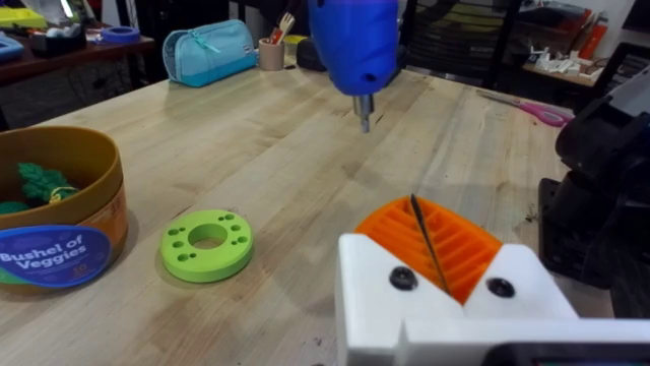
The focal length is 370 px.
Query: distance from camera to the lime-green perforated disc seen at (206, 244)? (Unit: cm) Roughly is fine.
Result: 37 centimetres.
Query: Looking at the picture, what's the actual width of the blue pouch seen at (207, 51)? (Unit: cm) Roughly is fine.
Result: 11 centimetres.
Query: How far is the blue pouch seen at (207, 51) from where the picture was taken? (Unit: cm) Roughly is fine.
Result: 72 centimetres.
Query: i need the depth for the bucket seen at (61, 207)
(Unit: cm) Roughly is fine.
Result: 28 centimetres.
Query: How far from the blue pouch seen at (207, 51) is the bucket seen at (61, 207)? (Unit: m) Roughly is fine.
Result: 0.52 metres.
